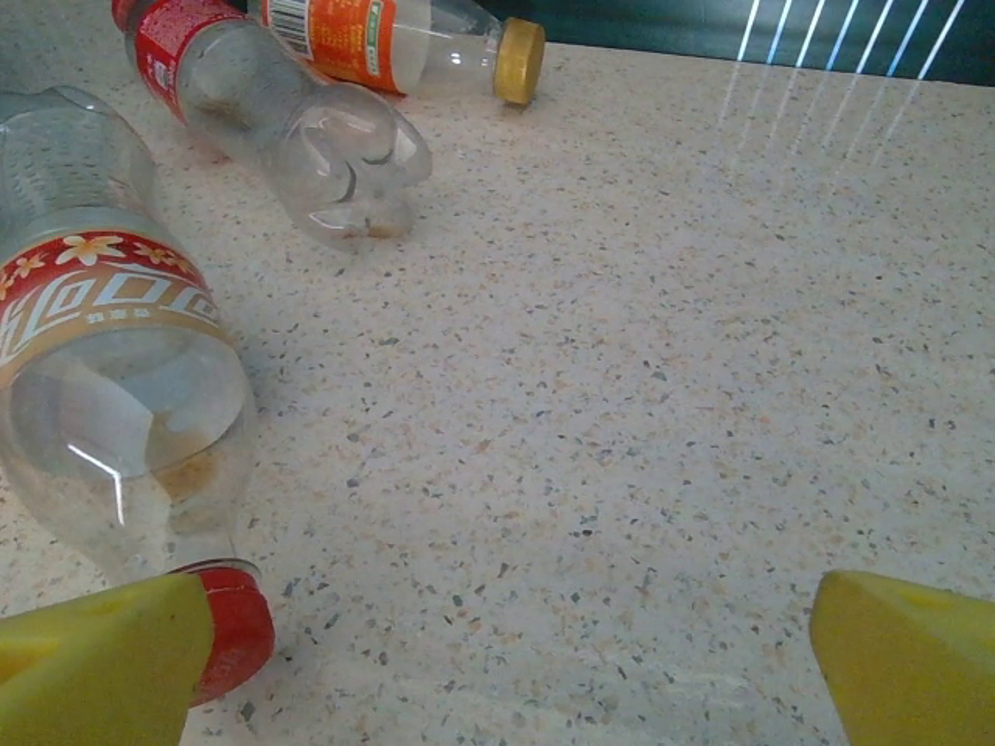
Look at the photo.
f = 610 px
Towing the red-label bottle at (280,109) and the red-capped bottle at (125,389) away from the lens together, is the red-label bottle at (280,109) the trailing one? Answer: no
In the camera's image, would moving the orange-label bottle at (404,39) straight to the right head it toward the red-capped bottle at (125,389)? Answer: no
Suppose the image were accidentally flipped left-to-right. On which side of centre would the red-capped bottle at (125,389) then be, left or right? Answer: right
Does the red-label bottle at (280,109) miss out on being the more distant of it and the red-capped bottle at (125,389) from the lens? Answer: no
